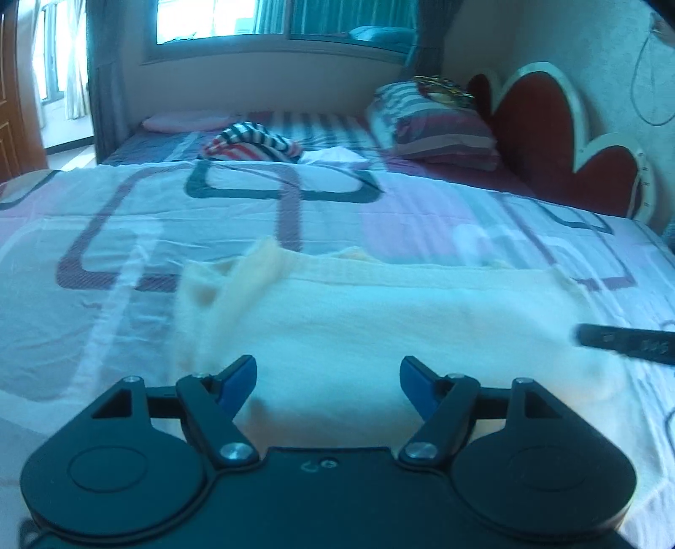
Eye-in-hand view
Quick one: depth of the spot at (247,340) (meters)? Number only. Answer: 0.20
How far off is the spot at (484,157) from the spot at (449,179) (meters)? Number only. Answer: 0.27
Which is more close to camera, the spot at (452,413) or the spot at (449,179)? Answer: spot at (452,413)
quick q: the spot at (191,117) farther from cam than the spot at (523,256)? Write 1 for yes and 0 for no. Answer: 1
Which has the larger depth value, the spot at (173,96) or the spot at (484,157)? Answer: spot at (173,96)
